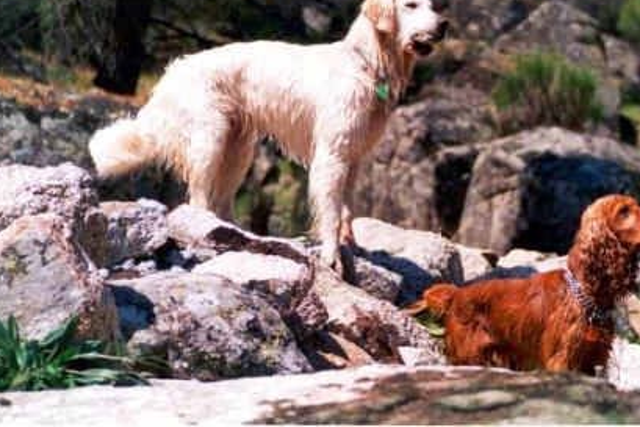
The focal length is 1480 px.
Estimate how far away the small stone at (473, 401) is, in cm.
543.0
